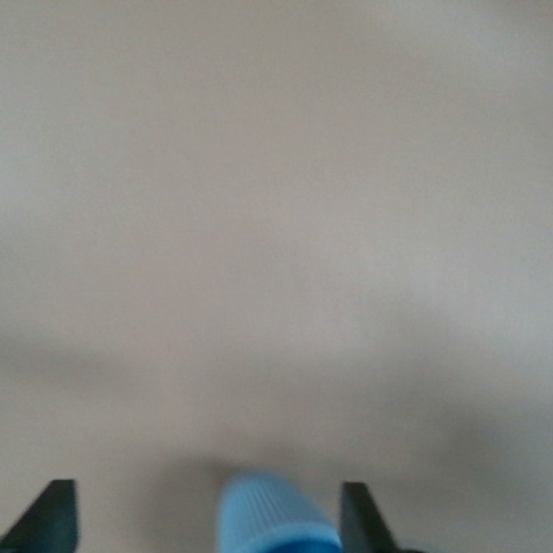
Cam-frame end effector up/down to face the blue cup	Down
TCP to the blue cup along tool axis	3.8 inches
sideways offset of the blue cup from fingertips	1.3 inches to the right
